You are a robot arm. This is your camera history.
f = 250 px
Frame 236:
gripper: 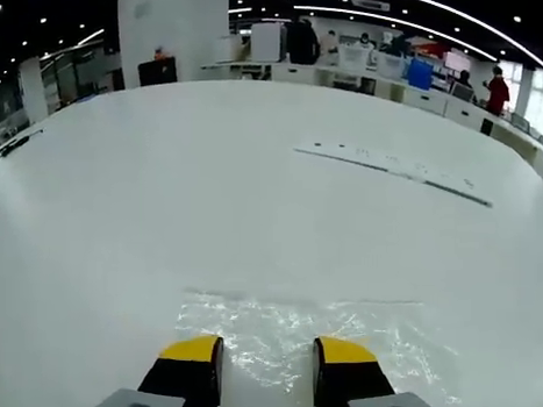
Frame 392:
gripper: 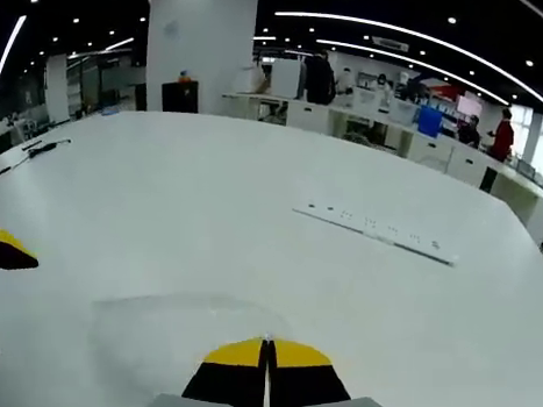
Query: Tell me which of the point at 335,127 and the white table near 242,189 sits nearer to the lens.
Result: white table near 242,189
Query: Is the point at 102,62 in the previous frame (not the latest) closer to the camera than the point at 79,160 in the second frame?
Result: No
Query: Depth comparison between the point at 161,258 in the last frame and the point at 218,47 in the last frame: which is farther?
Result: point at 218,47 in the last frame
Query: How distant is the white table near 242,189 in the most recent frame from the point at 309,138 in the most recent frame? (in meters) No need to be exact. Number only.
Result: 0.5
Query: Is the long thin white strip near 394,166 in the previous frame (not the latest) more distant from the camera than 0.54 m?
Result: No
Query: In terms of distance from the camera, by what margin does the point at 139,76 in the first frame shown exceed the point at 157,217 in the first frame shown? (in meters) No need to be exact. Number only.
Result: 1.9
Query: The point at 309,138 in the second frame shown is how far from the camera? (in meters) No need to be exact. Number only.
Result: 0.9
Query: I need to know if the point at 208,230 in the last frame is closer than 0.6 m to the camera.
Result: Yes
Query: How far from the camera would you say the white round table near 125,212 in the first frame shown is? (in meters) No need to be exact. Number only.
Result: 0.2
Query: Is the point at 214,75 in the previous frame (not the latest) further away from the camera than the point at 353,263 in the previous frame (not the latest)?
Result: Yes
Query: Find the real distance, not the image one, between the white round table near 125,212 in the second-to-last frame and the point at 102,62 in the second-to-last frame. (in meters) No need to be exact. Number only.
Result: 6.2
